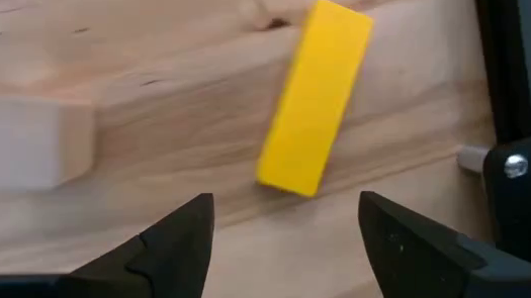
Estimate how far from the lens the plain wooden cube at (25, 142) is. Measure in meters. Approximately 0.105 m
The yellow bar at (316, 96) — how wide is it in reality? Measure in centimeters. Approximately 2.6 cm
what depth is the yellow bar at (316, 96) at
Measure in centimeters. Approximately 13.1 cm
